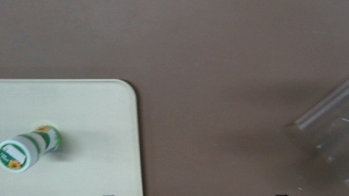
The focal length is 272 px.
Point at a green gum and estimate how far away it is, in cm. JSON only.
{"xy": [27, 148], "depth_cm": 41.4}
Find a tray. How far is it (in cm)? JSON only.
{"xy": [91, 111], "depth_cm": 47.9}
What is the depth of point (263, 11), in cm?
43.1
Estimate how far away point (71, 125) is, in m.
0.487
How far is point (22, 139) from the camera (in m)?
0.418
